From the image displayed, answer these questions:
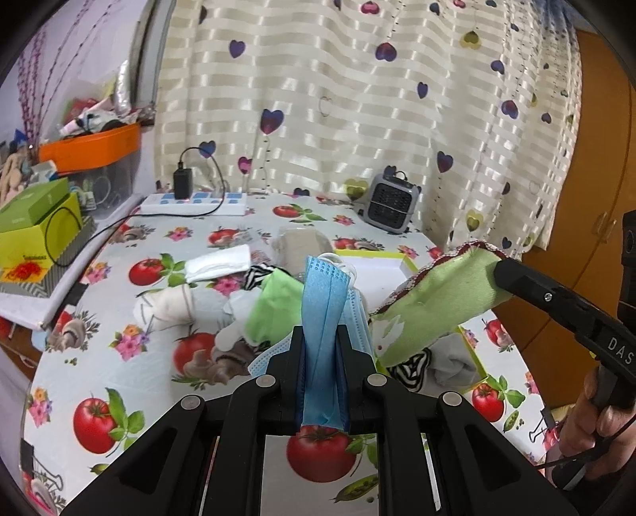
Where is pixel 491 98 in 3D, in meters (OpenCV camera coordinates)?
(0.477, -0.469, 0.412)

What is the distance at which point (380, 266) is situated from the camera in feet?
1.484

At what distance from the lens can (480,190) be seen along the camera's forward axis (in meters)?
0.640

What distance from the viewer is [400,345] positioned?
16.1cm

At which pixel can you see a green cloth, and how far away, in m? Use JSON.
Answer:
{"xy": [278, 305], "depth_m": 0.276}

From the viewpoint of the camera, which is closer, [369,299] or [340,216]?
[369,299]

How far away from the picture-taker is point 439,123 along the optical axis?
567 mm

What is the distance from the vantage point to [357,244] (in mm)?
515

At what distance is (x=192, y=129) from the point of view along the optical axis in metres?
0.470

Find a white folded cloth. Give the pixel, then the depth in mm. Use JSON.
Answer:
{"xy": [221, 263], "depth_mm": 321}

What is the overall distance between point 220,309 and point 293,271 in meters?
0.111

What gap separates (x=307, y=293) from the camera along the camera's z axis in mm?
114

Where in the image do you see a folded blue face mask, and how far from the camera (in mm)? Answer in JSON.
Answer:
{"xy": [324, 313], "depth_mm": 109}

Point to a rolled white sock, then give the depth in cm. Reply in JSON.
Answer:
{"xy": [167, 310], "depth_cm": 24.1}

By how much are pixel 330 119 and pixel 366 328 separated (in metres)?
0.568

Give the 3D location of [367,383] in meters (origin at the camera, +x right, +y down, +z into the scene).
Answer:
(0.017, 0.038, 0.075)

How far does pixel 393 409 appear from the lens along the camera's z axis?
0.205 feet

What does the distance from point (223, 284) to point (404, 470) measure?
0.345 metres

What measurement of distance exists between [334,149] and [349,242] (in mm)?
270

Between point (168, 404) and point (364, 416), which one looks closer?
point (364, 416)

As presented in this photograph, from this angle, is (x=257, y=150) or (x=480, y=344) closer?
(x=480, y=344)

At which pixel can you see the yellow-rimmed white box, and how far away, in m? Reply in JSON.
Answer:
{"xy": [381, 266], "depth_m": 0.453}
